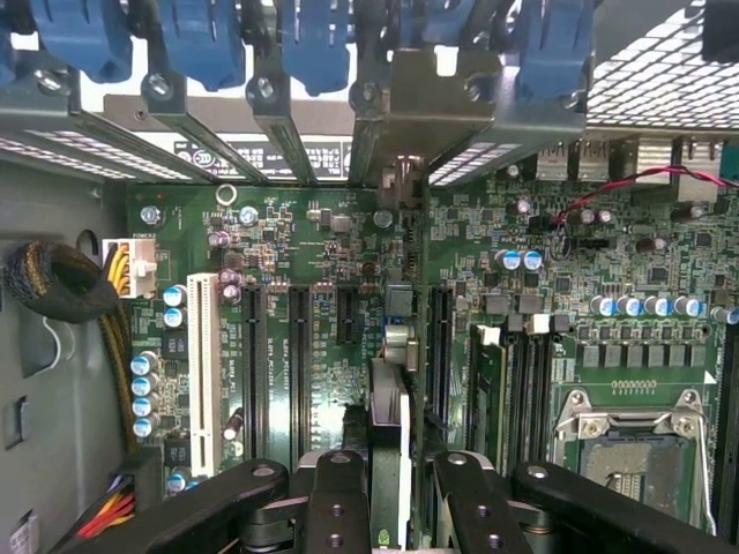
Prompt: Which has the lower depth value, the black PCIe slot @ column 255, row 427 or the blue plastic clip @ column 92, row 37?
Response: blue plastic clip

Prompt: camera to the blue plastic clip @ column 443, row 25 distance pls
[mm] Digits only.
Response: 80

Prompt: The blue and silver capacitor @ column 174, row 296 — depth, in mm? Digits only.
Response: 191

